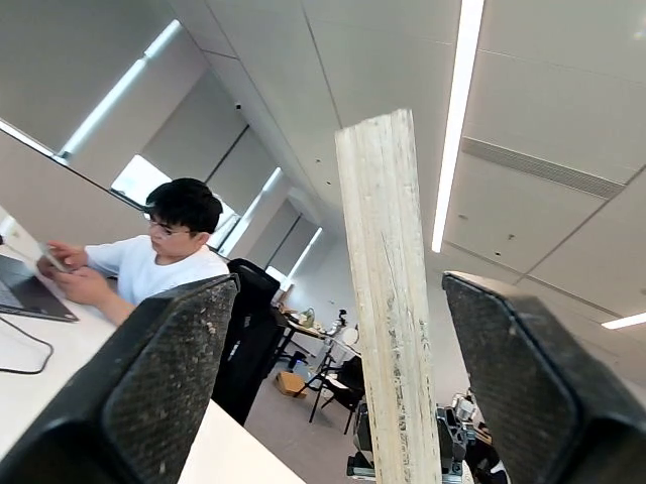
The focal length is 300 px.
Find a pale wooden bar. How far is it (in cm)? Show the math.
Pixel: (389, 303)
Opposite edges: (356, 302), (426, 296)
Span in the image = sqrt((426 - 356)^2 + (302 - 296)^2) = 70 px
Actual span: about 2.6 cm
Distance from the camera = focal length * actual span / span in the image = 300 * 2.6 / 70 = 11.1 cm
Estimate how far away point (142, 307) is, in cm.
6.9
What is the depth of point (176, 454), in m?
0.066
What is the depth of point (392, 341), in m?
0.112
